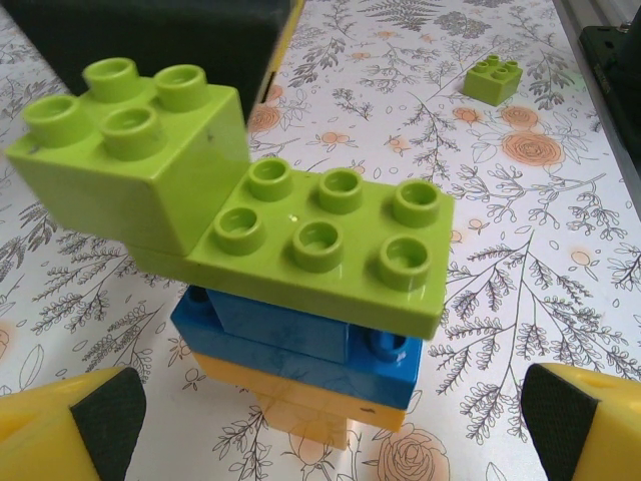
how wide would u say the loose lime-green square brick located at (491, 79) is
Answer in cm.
4.2 centimetres.

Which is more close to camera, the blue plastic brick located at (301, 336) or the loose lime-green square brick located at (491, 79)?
The blue plastic brick.

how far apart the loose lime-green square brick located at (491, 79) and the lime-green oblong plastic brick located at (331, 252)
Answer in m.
0.291 metres.

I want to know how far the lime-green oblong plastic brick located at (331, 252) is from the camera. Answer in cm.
6.3 centimetres.

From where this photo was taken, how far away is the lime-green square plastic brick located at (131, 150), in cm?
5.9 centimetres.

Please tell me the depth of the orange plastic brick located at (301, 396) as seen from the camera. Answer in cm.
10.8 centimetres.

